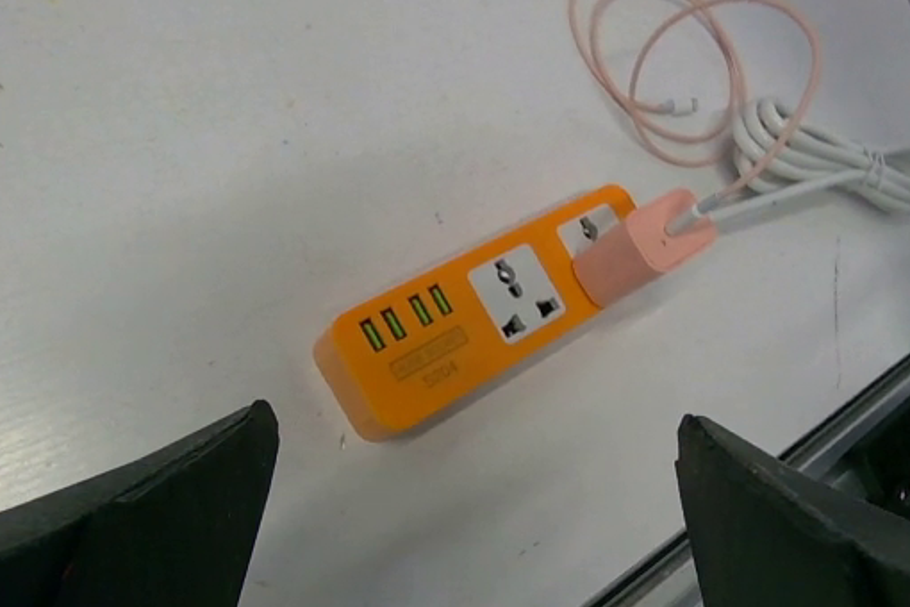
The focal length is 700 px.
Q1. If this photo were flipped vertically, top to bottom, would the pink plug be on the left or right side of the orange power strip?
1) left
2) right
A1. 2

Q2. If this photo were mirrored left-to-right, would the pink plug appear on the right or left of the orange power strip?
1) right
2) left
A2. 2

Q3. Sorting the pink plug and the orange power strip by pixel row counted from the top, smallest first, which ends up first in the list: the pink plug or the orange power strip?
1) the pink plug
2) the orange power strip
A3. 1

